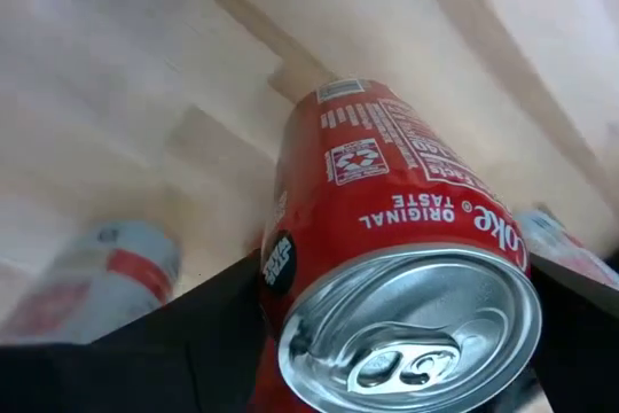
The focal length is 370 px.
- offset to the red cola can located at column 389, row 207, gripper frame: Left 0.6 cm; up 3.1 cm; back 3.0 cm
